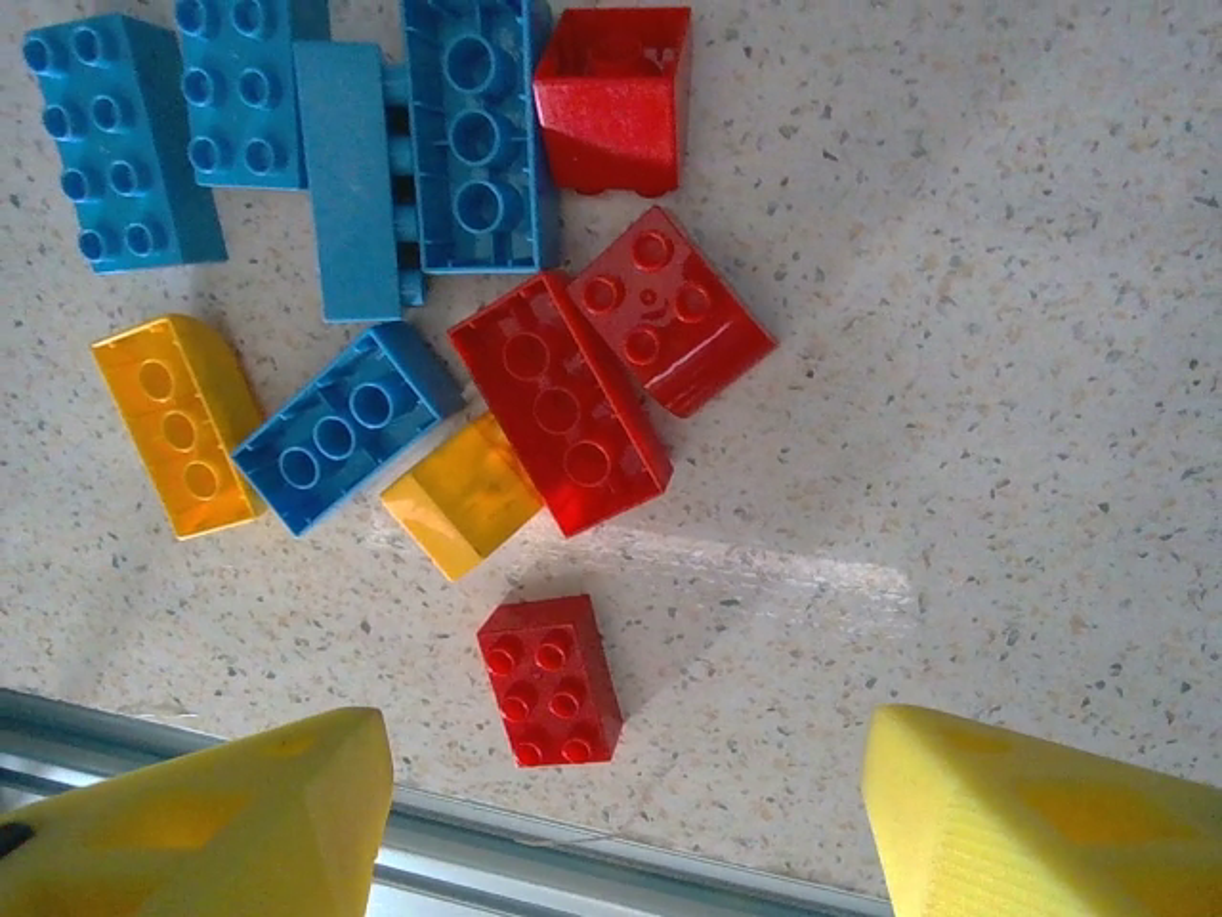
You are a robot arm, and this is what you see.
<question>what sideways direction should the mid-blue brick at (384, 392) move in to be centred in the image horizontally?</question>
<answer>Right.</answer>
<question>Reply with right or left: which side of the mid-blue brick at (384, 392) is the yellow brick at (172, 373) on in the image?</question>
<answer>Left.</answer>
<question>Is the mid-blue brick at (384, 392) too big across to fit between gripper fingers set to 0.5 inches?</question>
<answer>Yes.</answer>
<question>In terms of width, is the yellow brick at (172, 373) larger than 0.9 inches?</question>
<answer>Yes.</answer>
